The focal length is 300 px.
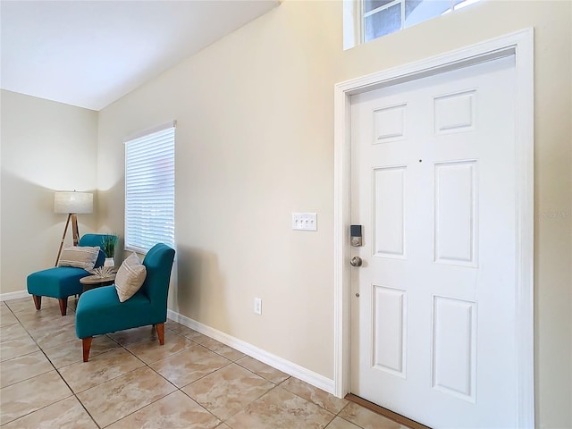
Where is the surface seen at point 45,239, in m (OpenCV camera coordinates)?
(-3.42, 0.36, 4.20)

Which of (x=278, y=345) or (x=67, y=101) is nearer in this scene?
(x=278, y=345)

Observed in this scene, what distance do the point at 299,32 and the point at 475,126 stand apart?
4.35 ft

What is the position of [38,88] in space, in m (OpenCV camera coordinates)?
(-3.14, -1.61, 3.76)

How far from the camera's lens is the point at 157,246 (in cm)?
287

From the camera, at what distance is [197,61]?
9.43 ft

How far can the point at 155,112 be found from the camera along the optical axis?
3451 mm

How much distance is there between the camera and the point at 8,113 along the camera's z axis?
3887 millimetres

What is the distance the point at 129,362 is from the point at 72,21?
2747 millimetres

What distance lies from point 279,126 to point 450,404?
1.99 meters

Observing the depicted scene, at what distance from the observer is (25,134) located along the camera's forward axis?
4.02 metres

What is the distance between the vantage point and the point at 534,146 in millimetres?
1260

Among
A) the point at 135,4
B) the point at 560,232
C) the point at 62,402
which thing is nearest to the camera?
the point at 560,232

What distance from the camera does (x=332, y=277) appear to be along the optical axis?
1.92 m

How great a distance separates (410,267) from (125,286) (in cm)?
220

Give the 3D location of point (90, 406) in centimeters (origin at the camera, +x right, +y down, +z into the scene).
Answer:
(-117, 115, 178)

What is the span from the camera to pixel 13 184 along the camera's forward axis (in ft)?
13.0

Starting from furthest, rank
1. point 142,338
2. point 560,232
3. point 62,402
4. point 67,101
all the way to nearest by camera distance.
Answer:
point 67,101
point 142,338
point 62,402
point 560,232

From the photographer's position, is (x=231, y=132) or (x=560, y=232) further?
(x=231, y=132)

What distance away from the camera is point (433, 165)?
158 centimetres

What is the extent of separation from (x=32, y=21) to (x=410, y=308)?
11.6ft

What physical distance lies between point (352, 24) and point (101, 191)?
435 cm

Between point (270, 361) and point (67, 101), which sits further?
point (67, 101)
